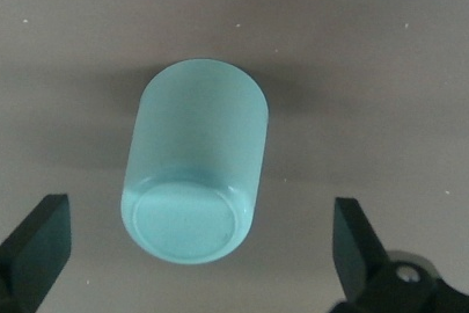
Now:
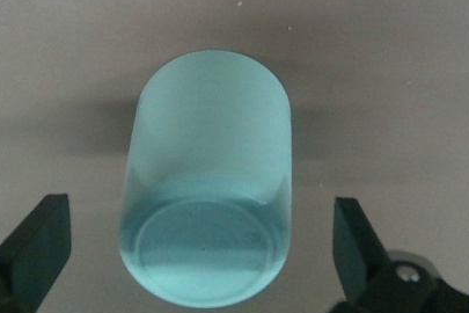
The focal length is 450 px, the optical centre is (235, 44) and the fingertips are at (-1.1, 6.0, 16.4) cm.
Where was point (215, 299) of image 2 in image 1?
[192, 258]
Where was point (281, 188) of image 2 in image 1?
[251, 180]
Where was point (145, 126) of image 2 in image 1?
[146, 119]
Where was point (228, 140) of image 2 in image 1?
[213, 140]
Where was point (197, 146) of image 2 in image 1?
[188, 142]
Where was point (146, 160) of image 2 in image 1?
[146, 148]
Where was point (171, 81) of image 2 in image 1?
[172, 84]
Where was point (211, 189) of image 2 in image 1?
[196, 175]
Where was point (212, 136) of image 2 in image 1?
[201, 135]
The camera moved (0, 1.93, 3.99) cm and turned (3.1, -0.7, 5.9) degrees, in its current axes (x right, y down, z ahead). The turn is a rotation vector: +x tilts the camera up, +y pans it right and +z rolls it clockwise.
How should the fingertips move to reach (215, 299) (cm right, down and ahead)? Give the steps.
In image 1: (192, 258)
Lens distortion: small
With the camera's turn undone = (192, 258) rotated by (-3.1, 0.7, -5.9) degrees = (220, 292)
Parallax in y = 292 - 299 = -7 px, too small to triangulate
Estimated depth ≈ 14.9 cm
Right of the camera = (x - centre x) · depth / focal length = (215 - 235) · 14.9 / 450 = -0.7 cm
Down from the camera = (y - centre y) · depth / focal length = (299 - 44) · 14.9 / 450 = 8.4 cm
From the fingertips = (right, down, depth) - fingertips = (-0.7, 8.4, 14.9) - (-1.1, 6.0, 16.4) = (0.4, 2.4, -1.5) cm
Would closing now pinch that exact spot? no
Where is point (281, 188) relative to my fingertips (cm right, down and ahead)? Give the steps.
In image 1: (251, 180)
Lens distortion: small
With the camera's turn undone = (251, 180) rotated by (-3.1, 0.7, -5.9) degrees = (272, 204)
Parallax in y = 204 - 188 = 16 px
Pixels from centre = 204 - 44 = 160 px
Depth = (focal length · move down - pixels from centre · move ahead) / parallax = (450 · 1.93 - 160 · 3.99) / 16 = (868.5 - 638.4) / 16 = 230.1 / 16 = 14.4 cm
Right of the camera = (x - centre x) · depth / focal length = (281 - 235) · 14.4 / 450 = 1.5 cm
Down from the camera = (y - centre y) · depth / focal length = (188 - 44) · 14.4 / 450 = 4.6 cm
From the fingertips = (right, down, depth) - fingertips = (1.5, 4.6, 14.4) - (-1.1, 6.0, 16.4) = (2.6, -1.4, -2.0) cm
Would closing now pinch that exact spot? maybe
